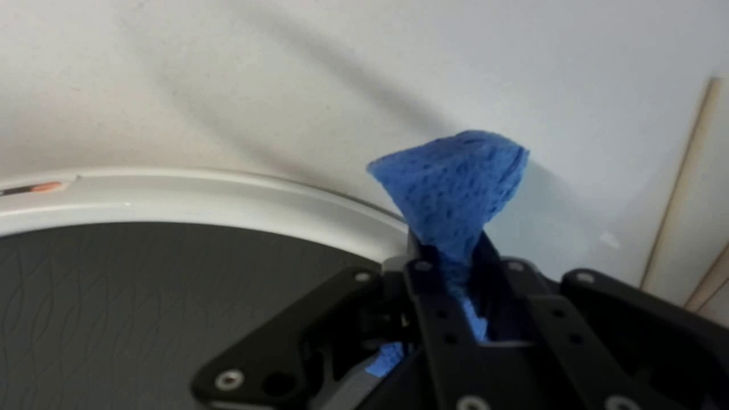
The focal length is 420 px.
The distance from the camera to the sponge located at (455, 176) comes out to 13.8cm.
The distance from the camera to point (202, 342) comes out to 19.9cm.
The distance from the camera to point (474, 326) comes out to 14.0cm.
